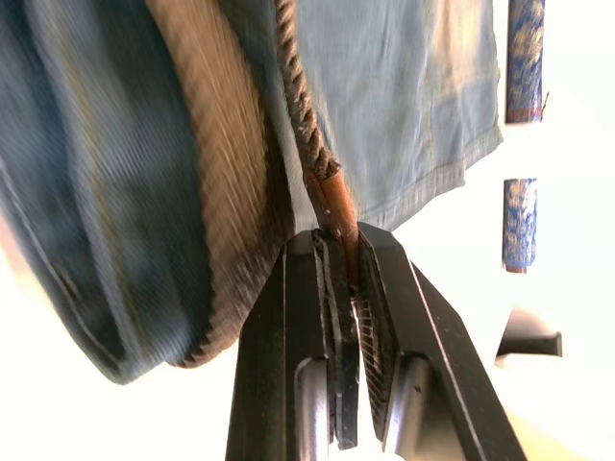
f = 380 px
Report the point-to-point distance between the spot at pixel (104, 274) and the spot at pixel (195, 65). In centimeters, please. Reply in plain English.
I get 5.5 centimeters.
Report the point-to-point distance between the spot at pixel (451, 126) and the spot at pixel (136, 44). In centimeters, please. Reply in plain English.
I get 28.1 centimeters.
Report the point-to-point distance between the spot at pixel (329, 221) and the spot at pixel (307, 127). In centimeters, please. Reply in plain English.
I get 2.1 centimeters.
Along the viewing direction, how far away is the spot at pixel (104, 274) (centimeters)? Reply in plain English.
Maybe 9.1 centimeters.
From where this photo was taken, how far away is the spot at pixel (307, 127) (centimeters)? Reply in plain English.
Around 8.3 centimeters.
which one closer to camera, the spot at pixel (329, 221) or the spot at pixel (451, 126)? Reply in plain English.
Should be the spot at pixel (329, 221).
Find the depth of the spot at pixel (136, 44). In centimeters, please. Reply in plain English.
About 8.8 centimeters.
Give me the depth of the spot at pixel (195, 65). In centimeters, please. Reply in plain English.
8.9 centimeters from the camera.
